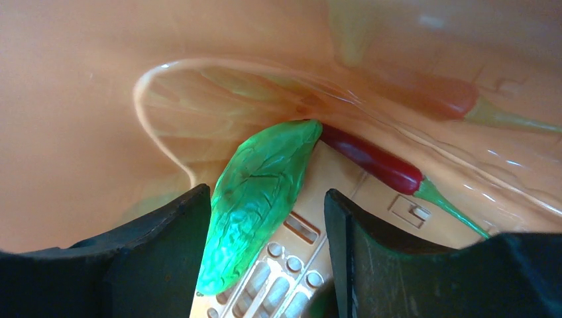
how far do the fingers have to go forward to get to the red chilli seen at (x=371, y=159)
Close to 12 mm.
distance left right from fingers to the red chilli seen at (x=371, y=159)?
My estimate is 54 mm right.
